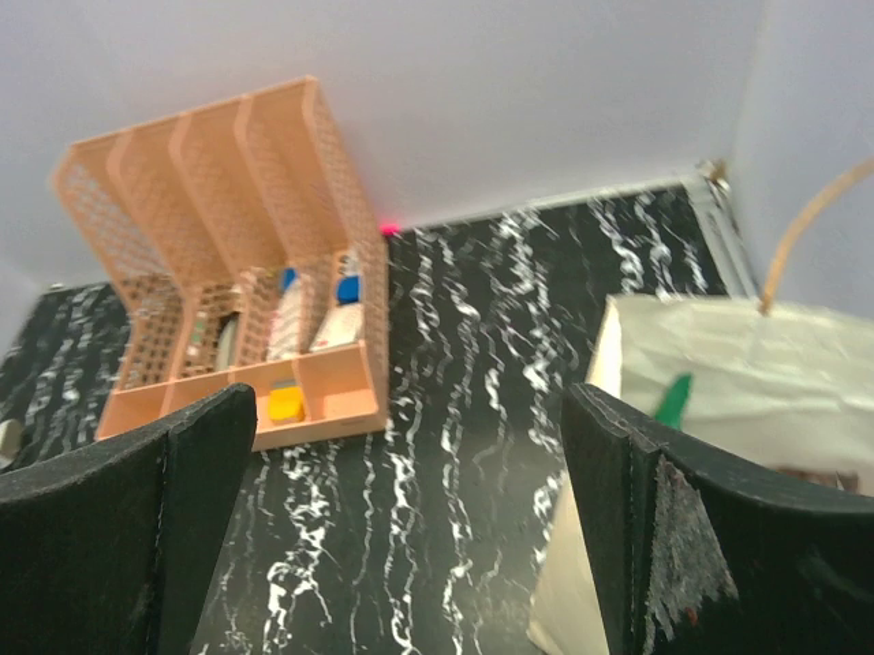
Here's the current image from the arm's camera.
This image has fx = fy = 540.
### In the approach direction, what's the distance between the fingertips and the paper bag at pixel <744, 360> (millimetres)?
approximately 119 millimetres

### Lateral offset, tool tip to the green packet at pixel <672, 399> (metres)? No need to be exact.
right: 0.16 metres

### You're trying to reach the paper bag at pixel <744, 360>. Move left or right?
right

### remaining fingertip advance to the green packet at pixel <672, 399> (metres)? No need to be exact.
approximately 0.10 metres

